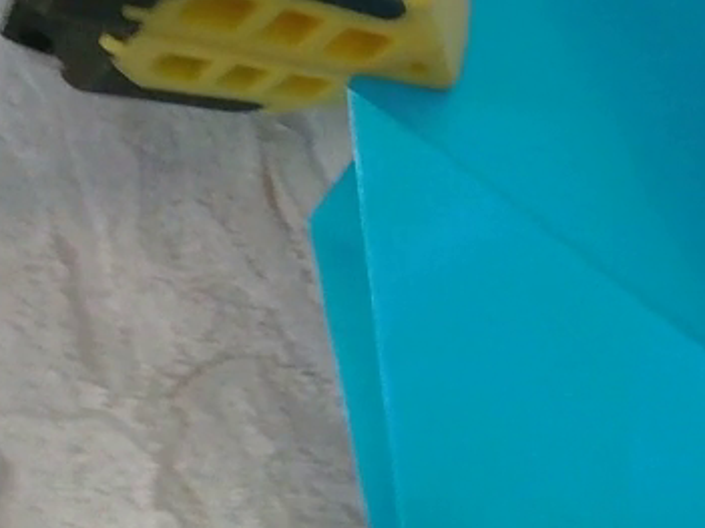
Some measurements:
Is the point at (444, 63) less than 200 mm out from the lens? (Y/N) Y.
Less than 200 mm from the camera: is that where the point at (559, 259) is? (Y/N) Y.
Tell me the distance from the camera to the point at (195, 452). Give it in mm. Digits only. 174
How far into the scene is the point at (597, 426), counting from the camera? Give it in mm. Digits only. 131
The point at (276, 153) nearer to the lens than the point at (539, 400)? (Y/N) N.
For this image, determine the depth of the point at (231, 61). Give it in mm. Digits only. 129
Based on this photo, what's the distance between the point at (231, 61) and the point at (559, 259)? Give it in mm. Digits only. 64
